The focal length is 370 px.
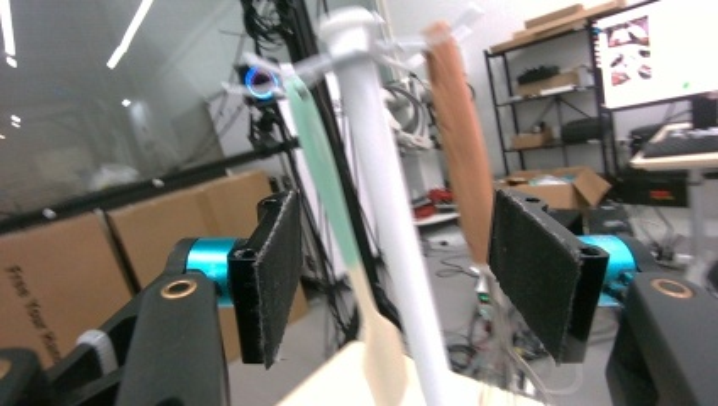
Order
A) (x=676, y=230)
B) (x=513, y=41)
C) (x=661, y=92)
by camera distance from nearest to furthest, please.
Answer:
(x=661, y=92) < (x=676, y=230) < (x=513, y=41)

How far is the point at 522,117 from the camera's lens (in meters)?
3.106

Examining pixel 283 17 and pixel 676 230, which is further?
pixel 676 230

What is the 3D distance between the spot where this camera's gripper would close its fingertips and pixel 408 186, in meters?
3.144

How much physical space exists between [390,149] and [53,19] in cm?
286.0

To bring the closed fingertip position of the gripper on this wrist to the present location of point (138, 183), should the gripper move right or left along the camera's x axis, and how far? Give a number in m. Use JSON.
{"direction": "left", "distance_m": 0.618}

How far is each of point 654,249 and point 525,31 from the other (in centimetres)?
182.2

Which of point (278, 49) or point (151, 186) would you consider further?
point (278, 49)

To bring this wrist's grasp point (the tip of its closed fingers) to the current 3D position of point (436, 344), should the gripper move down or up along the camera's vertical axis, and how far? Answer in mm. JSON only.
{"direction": "down", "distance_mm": 67}

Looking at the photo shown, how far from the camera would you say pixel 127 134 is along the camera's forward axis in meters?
2.374

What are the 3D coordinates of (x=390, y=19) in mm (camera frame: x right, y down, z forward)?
(307, -1825, 3660)

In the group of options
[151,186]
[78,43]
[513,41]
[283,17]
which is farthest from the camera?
[513,41]

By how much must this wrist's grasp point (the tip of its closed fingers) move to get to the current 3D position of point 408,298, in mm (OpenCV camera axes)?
(16, 41, 69)

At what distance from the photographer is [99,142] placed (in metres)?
2.273

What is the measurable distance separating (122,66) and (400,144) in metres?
1.986

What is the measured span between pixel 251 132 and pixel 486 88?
8.351ft

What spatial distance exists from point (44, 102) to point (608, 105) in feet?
9.493

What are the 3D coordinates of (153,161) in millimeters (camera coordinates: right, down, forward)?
(-1391, -273, 2469)

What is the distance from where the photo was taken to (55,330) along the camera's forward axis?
142.7cm

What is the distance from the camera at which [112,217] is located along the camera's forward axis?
1581 millimetres

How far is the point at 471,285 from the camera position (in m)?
2.034

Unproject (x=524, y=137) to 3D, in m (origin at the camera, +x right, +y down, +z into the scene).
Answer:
(1.325, -0.518, 2.955)

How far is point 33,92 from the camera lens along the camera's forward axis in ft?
6.790

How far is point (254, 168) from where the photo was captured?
2.173 meters

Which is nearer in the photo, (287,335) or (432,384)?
(432,384)

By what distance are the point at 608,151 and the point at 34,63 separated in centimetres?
365.9

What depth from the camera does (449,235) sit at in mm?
2780
